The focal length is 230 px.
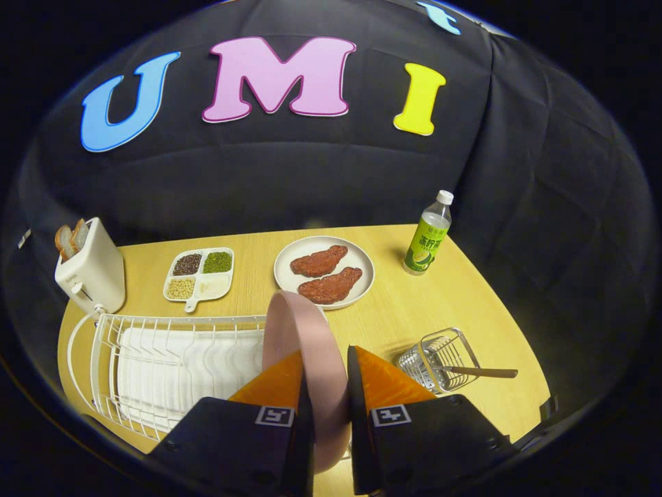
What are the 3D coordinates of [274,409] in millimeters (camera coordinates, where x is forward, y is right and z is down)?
(62, -22, 69)

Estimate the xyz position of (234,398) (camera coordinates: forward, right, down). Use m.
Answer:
(0.071, -0.043, 0.075)

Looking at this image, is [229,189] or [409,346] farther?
[229,189]

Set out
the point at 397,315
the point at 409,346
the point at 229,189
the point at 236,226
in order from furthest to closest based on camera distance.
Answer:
the point at 236,226 > the point at 229,189 > the point at 397,315 > the point at 409,346

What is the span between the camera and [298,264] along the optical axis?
45.3 centimetres

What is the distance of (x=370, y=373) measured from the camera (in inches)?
3.93

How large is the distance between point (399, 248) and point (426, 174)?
13.68 inches

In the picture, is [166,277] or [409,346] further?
[166,277]

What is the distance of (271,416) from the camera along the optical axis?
0.057 metres

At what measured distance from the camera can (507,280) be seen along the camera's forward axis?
72.0 cm

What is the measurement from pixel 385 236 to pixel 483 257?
0.548 meters

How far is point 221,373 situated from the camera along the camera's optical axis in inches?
10.23

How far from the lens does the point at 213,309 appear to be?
0.356m

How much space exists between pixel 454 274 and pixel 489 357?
0.809 feet

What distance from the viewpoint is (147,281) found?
38.4 centimetres

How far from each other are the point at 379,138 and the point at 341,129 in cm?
11.5

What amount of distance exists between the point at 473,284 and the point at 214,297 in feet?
1.862

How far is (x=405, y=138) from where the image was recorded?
55.8cm

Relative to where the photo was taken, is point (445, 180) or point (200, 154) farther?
point (445, 180)

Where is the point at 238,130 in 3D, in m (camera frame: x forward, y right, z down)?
(0.418, -0.210, -0.310)

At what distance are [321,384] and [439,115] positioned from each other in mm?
782

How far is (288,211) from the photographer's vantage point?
614mm

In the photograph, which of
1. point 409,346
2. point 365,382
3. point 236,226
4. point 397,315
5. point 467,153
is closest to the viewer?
point 365,382
